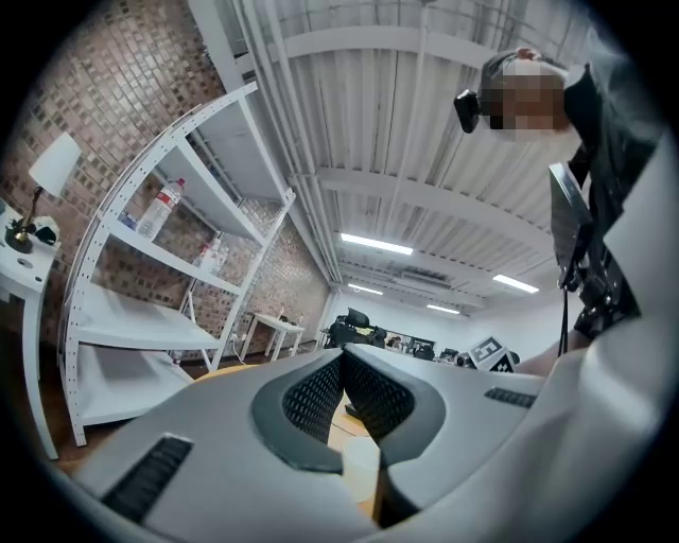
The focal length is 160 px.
Distance of the point at (279, 190) from camera < 6.4 feet? (yes/no)
yes

Depth estimate for the point at (340, 274), please.
15 feet

Estimate the camera's range to the point at (465, 151).
4 feet

Say whether the point at (303, 139) sits closer to the lens than the point at (230, 228) does. (yes/no)
no

I want to know how far the point at (238, 240) is from the camera.
5 feet

